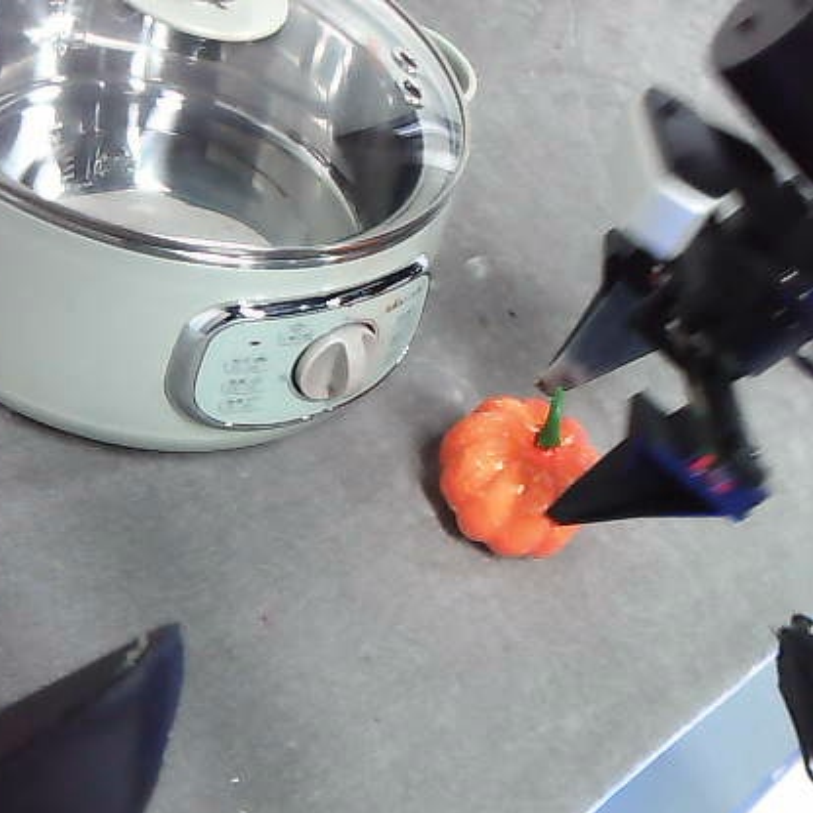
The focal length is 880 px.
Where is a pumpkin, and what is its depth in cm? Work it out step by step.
Pixel: (514, 475)
Edge pixels: (490, 549), (534, 397)
Size in the image = sqrt((534 - 490)**2 + (549 - 397)**2) = 158 px
Physical size ~ 8.4 cm
Depth = focal length * physical size / size in the image = 880 * 8.4 / 158 = 46.8 cm
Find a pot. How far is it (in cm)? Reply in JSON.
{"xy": [141, 235], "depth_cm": 29.6}
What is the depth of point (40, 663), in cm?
34.8
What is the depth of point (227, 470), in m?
0.425
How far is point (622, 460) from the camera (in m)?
0.373
